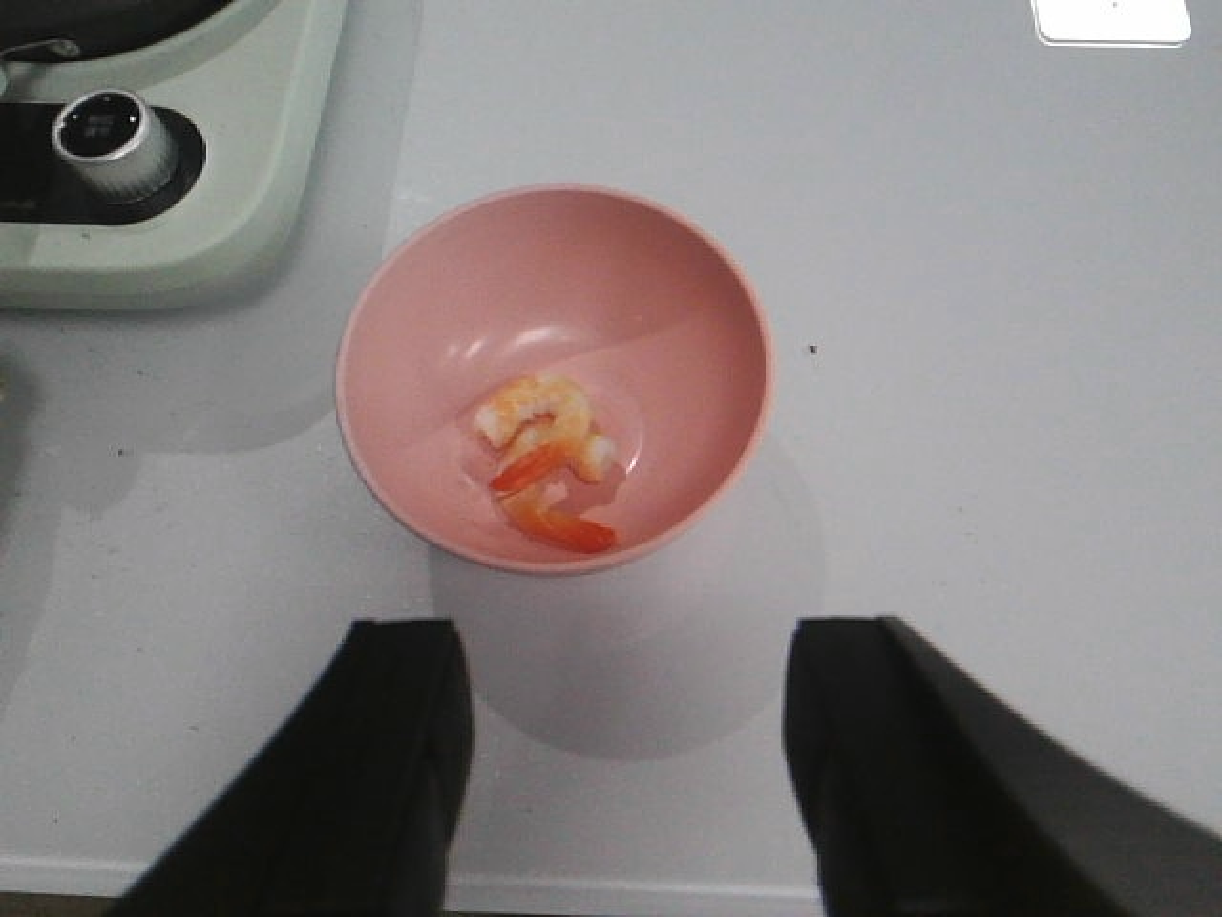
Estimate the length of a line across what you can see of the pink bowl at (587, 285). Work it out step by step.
True size: about 13.2 cm
Edges: (337, 379), (770, 379)
Size in the image = 770 - 337 = 433 px
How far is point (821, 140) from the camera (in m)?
0.396
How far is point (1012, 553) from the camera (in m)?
0.321
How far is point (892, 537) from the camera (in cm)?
32.4
